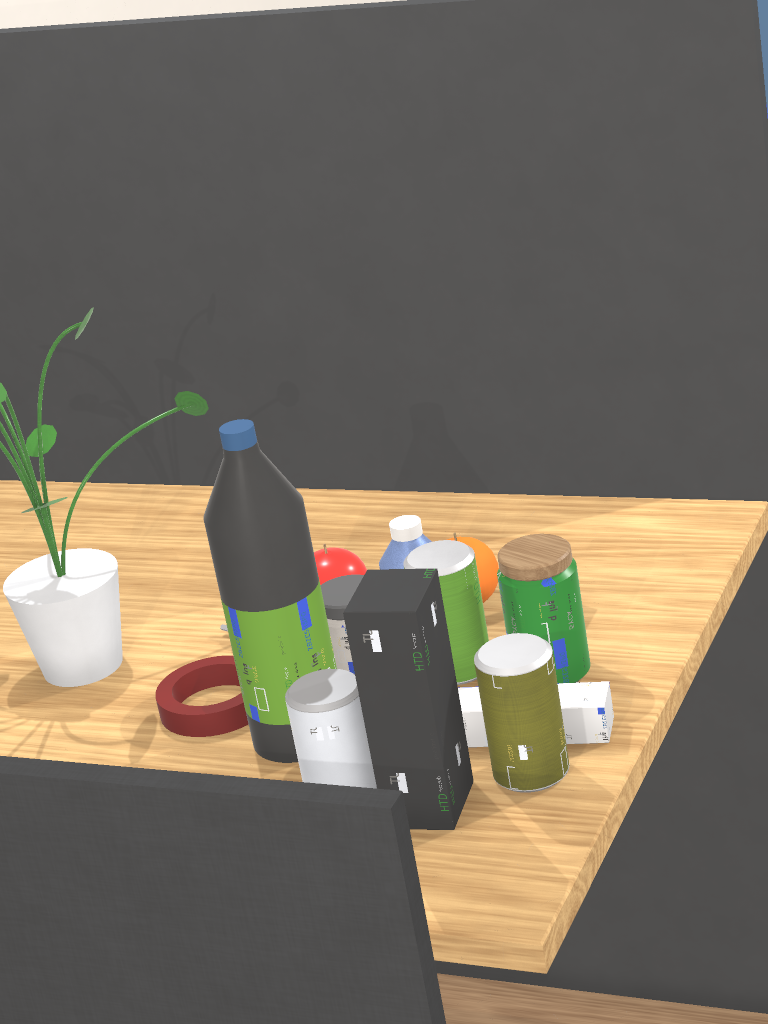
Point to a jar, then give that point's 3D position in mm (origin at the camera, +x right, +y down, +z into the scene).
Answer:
[545, 599], at (144, 78, 1961)

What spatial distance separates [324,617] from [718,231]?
2.042ft

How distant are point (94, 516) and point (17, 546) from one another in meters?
0.10

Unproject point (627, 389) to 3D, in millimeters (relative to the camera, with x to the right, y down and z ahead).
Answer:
(261, -132, 2368)

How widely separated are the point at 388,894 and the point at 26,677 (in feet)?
2.83

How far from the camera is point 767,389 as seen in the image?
2.31 metres

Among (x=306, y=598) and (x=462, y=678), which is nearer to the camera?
(x=306, y=598)

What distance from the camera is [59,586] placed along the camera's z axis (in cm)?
213.2

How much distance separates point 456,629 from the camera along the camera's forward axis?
2.02 meters

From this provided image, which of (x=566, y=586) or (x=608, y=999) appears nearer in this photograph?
(x=566, y=586)

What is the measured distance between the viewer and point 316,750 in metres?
1.83

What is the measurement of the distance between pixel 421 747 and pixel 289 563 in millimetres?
206

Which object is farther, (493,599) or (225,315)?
(225,315)

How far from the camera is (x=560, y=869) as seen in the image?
5.769 feet

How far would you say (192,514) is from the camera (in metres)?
2.48

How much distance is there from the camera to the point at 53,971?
156.8cm

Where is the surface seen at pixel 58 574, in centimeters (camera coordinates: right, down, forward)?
(-31.7, 6.1, 214.9)

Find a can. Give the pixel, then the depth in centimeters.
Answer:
(522,712), 182.6 centimeters

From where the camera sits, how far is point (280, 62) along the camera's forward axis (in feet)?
7.69
